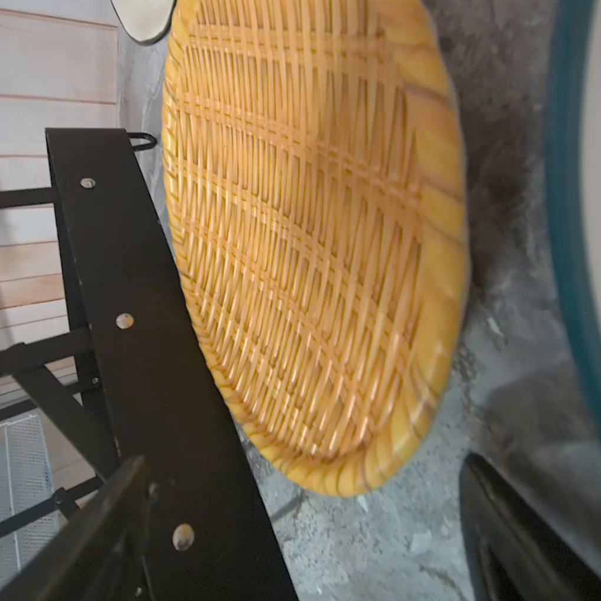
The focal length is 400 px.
The off-center distance of the yellow woven plate @ x=313, y=136 from the gripper centerline is 0.5 cm right.
The vertical component of the yellow woven plate @ x=313, y=136's offset from the gripper axis, in the wrist image, is 6.2 cm up.
